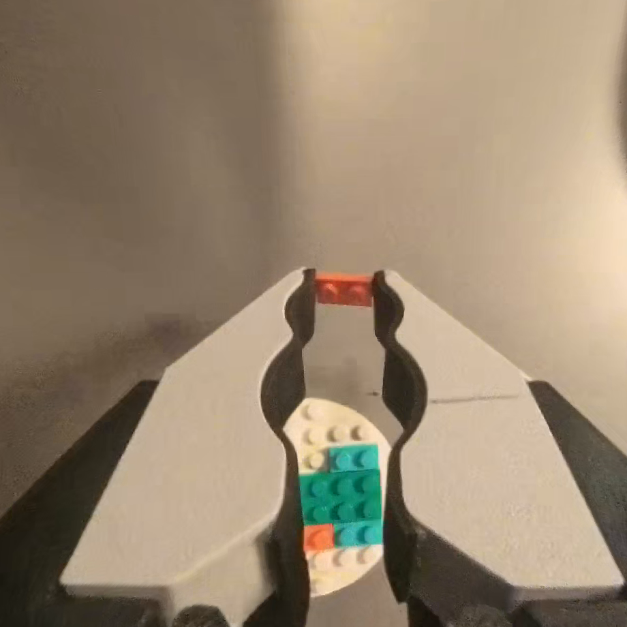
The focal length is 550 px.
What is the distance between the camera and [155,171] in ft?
0.60

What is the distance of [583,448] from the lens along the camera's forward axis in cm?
7.9

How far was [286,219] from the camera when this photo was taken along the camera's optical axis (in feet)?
0.61

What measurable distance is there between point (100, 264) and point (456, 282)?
0.387ft

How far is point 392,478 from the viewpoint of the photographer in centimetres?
7.7

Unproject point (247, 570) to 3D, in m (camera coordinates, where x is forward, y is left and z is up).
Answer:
(0.069, 0.008, -0.033)

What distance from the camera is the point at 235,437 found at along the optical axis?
85mm

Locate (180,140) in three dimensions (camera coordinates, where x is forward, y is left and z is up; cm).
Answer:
(18.4, 4.3, 5.6)

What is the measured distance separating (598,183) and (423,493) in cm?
16.6

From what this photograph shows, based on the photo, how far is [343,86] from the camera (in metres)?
0.19

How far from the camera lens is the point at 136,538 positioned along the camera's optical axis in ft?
0.23

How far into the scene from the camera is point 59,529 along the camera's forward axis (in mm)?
72

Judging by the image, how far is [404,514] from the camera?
2.81 inches

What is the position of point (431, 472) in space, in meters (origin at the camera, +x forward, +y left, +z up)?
(0.077, -0.017, -0.023)
